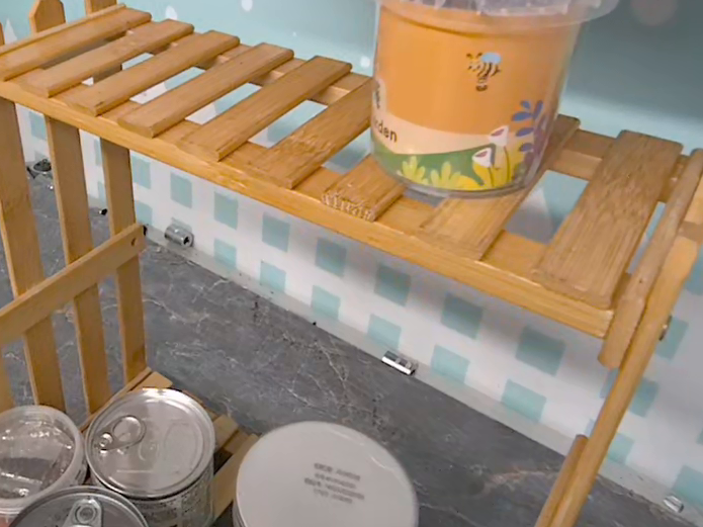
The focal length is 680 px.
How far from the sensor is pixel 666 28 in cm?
43.8

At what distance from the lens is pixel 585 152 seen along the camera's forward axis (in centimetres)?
26.7

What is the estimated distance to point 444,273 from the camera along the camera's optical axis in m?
0.215

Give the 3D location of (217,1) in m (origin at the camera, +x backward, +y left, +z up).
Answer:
(-0.572, 0.118, 0.211)

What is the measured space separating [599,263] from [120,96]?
18.6 centimetres

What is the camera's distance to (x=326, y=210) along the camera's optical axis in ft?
0.744

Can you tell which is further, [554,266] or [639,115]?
[639,115]

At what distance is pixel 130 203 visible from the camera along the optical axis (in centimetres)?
42.5

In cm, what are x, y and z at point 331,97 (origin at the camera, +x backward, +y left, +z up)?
(-29.9, 1.2, 6.7)

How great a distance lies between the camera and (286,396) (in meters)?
0.540

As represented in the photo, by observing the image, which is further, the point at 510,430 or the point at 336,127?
the point at 510,430

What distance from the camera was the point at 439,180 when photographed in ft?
0.734

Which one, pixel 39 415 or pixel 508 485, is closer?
pixel 39 415

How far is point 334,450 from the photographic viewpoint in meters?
0.352

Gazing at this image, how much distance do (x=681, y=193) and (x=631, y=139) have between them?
44 millimetres

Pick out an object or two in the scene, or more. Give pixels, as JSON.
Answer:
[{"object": "slatted wooden shelf", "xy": [180, 86]}]

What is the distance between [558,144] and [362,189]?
8.0cm

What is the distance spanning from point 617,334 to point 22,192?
28.8 centimetres
